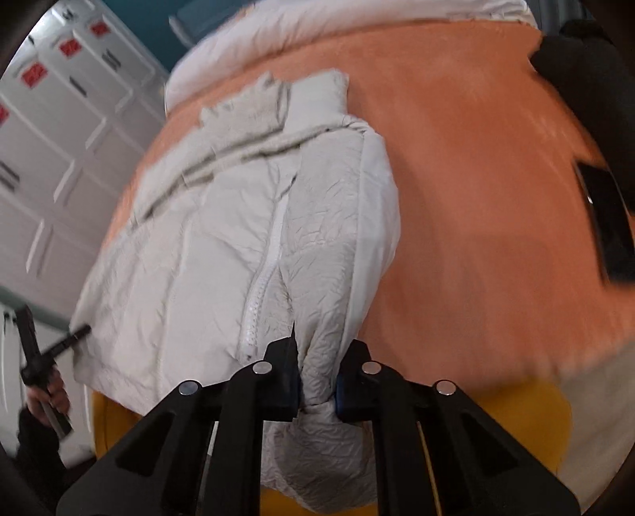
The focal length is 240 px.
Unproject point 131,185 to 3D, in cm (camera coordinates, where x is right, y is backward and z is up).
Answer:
(-67.7, -67.2, 26.6)

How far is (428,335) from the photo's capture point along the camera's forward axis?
0.174 metres

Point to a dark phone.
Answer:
[607,214]

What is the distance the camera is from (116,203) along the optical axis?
1.091 m

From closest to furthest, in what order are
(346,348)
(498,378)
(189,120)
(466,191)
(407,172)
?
(346,348) → (498,378) → (466,191) → (407,172) → (189,120)

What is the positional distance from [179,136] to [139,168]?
253 mm

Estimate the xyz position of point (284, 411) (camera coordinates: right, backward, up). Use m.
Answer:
(-0.010, -0.067, -0.049)

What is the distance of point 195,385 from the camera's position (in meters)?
0.068

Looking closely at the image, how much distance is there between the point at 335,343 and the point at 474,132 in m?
0.299

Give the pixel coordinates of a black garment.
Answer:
(576,52)

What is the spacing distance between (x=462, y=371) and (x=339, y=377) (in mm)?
135

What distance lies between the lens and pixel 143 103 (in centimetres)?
123.0

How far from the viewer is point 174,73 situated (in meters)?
0.750

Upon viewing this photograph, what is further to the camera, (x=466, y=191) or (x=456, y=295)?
(x=466, y=191)

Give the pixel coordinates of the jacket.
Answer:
[222, 246]

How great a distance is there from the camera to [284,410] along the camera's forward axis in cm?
6.7

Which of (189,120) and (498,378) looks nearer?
(498,378)

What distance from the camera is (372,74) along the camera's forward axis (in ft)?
1.200

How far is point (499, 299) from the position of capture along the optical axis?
0.159 metres

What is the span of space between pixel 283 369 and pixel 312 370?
1.4 centimetres
